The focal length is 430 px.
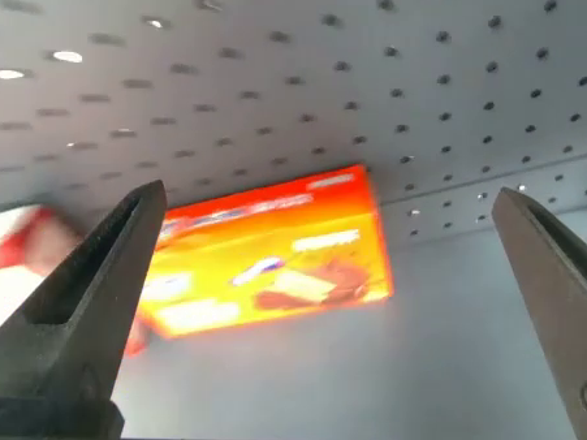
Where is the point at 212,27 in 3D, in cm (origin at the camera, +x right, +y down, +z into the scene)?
(-3.7, -8.8, 19.5)

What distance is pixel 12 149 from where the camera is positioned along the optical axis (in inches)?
9.39

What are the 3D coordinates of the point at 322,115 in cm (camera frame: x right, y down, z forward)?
(1.6, -5.8, 23.7)

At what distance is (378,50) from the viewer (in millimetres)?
210

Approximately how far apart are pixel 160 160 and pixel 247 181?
5.4 cm

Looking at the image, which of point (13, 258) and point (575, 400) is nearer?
point (575, 400)

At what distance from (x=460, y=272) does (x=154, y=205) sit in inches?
9.85

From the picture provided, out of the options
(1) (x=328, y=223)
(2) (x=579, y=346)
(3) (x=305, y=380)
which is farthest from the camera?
(3) (x=305, y=380)

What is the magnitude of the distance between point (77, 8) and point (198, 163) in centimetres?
9.9

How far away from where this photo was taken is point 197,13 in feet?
0.624

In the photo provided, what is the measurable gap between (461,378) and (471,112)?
0.531 ft

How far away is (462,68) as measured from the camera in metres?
0.221

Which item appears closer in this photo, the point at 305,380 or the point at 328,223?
the point at 328,223

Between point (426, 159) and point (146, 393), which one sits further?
point (146, 393)

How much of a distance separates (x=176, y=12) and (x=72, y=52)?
54 mm

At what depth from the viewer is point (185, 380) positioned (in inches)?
12.31

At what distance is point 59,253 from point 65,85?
11.5 centimetres

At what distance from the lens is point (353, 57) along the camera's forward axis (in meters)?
0.212

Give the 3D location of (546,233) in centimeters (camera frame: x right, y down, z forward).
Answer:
(6.1, 0.3, 10.2)

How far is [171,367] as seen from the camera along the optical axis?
1.054 feet

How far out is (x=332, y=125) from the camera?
243 millimetres

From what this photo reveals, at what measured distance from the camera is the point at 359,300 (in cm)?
30.6

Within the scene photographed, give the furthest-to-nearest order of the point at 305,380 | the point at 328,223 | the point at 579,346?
the point at 305,380, the point at 328,223, the point at 579,346
